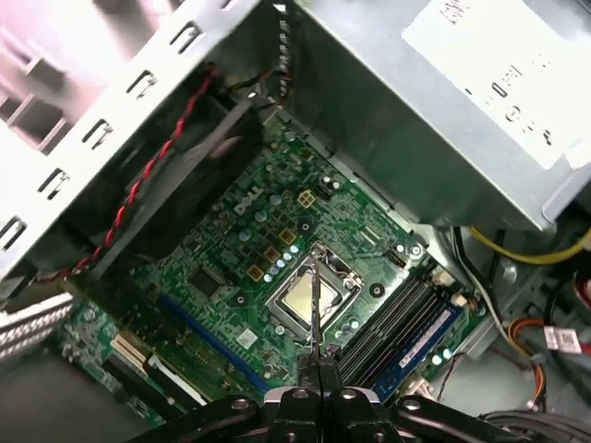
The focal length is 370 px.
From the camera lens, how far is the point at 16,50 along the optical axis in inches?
10.47

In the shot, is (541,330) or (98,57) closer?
(541,330)

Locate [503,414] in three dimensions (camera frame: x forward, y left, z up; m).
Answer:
(0.246, -0.142, -0.128)

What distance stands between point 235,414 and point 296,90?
18.5cm

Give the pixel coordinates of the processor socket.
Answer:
(306,299)

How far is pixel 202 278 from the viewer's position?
27.9 centimetres

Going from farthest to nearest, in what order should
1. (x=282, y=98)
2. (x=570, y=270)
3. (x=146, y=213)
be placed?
(x=570, y=270) > (x=282, y=98) > (x=146, y=213)

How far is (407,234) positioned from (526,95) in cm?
15.5

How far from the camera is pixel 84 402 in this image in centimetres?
25.9

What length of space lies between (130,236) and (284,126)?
0.173 m

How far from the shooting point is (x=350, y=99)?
0.177 metres

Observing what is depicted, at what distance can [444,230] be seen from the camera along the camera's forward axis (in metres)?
0.295

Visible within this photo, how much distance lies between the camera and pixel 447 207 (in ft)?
0.662

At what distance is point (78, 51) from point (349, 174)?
0.230 metres

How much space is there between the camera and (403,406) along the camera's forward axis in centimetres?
10.6

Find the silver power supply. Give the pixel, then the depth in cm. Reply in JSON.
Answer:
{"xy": [434, 111], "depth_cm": 14.2}

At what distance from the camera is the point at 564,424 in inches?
9.11

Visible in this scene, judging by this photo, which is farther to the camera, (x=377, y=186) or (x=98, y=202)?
(x=377, y=186)

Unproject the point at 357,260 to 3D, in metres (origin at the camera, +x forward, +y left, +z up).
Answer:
(0.285, -0.049, -0.027)
